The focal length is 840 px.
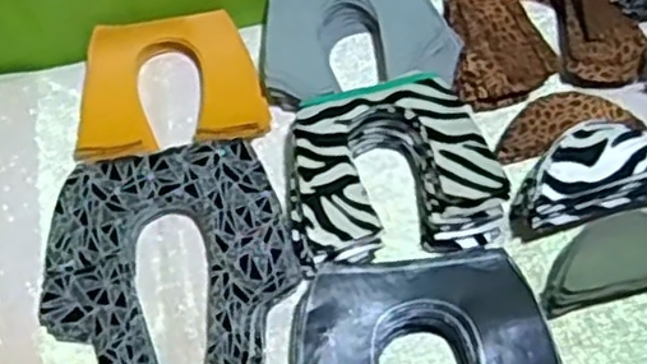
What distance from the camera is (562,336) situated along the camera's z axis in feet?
2.053

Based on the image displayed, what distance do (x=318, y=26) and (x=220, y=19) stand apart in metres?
0.087

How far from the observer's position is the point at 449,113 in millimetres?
662

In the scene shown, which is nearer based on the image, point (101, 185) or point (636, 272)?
point (636, 272)

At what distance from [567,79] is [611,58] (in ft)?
0.131

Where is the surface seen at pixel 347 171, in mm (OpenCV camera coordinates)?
(19, -8, 652)

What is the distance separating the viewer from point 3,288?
0.668 metres

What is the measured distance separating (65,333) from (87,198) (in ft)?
0.355

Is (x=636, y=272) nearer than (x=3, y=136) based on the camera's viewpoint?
Yes

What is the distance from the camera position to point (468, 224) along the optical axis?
2.106ft

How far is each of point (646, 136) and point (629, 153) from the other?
0.018 meters

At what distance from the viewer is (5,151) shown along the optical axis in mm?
723

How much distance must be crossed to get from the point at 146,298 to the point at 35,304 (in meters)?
0.085

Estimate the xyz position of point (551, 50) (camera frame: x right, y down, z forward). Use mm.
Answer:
(195, -112, 722)

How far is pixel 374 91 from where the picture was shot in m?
0.679

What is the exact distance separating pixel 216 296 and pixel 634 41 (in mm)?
405

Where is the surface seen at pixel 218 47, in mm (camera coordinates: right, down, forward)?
(-91, -117, 735)

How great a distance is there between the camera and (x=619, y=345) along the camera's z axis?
621mm

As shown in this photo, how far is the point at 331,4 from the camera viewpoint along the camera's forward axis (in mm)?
736

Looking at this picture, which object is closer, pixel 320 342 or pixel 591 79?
pixel 320 342

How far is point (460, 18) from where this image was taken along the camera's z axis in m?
0.732
